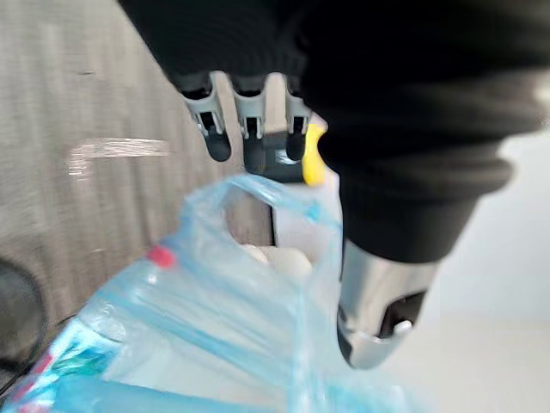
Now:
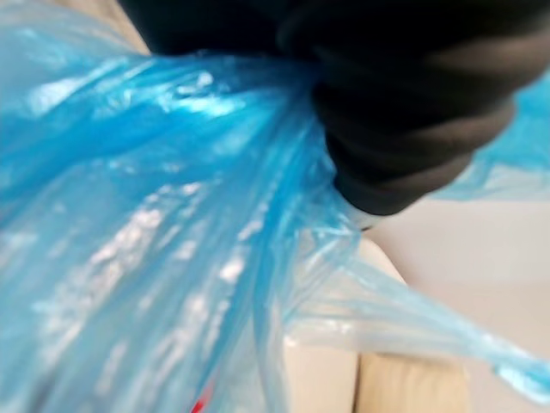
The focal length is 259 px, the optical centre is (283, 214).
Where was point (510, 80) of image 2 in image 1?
on the gripper
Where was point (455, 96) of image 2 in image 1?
on the gripper
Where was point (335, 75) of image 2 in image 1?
on the gripper
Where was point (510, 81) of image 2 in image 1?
on the gripper
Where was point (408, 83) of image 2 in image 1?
on the gripper
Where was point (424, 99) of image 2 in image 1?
on the gripper
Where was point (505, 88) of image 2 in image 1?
on the gripper
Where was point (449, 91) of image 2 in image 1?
on the gripper
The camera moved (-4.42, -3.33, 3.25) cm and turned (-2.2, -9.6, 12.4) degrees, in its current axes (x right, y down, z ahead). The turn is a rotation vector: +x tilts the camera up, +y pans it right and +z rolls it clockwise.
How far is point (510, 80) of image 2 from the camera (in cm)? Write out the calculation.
Match in image 1: it moves with the camera, so can't triangulate
Depth by eye ≈ 5.4 cm
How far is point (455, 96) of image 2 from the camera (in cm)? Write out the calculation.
Match in image 1: it moves with the camera, so can't triangulate
Depth by eye ≈ 5.8 cm
